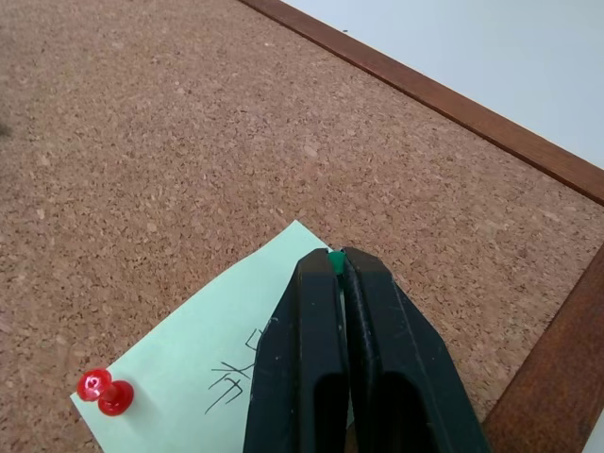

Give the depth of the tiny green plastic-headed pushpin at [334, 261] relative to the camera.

About 9.5 centimeters from the camera.

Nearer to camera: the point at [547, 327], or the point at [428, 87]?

The point at [547, 327].

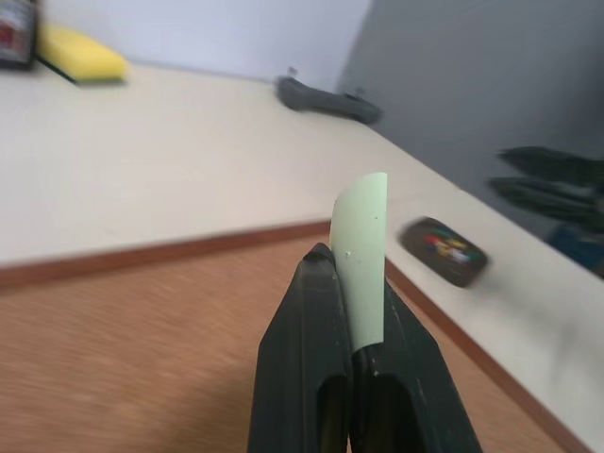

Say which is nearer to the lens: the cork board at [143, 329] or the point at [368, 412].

I'd say the point at [368, 412].

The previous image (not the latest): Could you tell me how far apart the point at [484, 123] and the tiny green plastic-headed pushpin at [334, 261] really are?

That's roughly 11.3 centimeters.

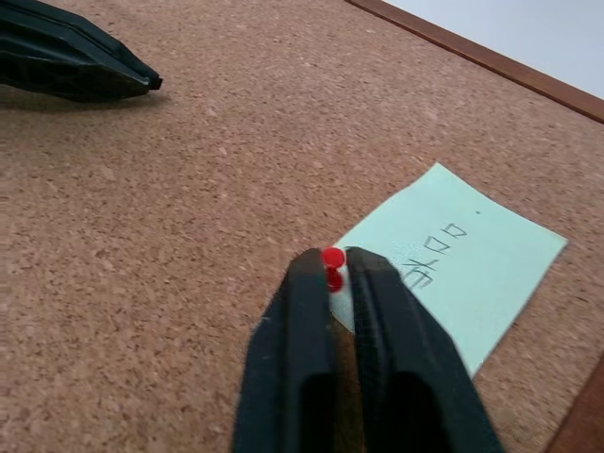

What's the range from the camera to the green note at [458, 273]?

Around 11.1 centimeters.

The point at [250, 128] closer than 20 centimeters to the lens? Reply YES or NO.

YES

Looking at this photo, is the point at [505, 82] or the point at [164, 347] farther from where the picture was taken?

Looks like the point at [505, 82].

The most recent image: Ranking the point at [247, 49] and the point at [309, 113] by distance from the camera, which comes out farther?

It would be the point at [247, 49].

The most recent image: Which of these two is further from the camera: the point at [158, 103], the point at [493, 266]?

That would be the point at [158, 103].

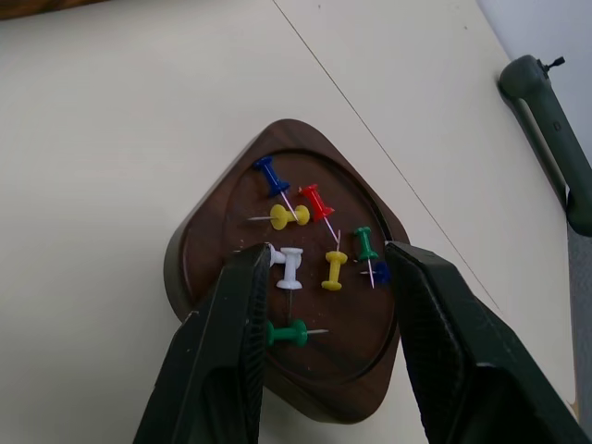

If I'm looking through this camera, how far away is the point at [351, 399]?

Its depth is about 12.9 centimeters.

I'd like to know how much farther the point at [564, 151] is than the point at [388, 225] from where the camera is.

Around 24.9 centimeters, I think.

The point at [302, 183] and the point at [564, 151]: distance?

About 42.2 centimeters, straight-line.

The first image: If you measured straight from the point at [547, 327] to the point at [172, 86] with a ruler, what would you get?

16.9 centimeters or so.

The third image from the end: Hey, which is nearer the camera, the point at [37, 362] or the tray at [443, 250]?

The closer one is the point at [37, 362].

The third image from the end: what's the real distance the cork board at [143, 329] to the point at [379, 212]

Roughly 16.8 centimeters.

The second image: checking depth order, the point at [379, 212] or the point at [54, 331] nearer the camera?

Looks like the point at [379, 212].

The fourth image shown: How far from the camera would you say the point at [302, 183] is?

I'd estimate 15.4 centimeters.

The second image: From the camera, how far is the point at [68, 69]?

Looks like 42.7 centimeters.

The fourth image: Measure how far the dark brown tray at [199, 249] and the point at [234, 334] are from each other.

Around 5.1 centimeters, point to point.

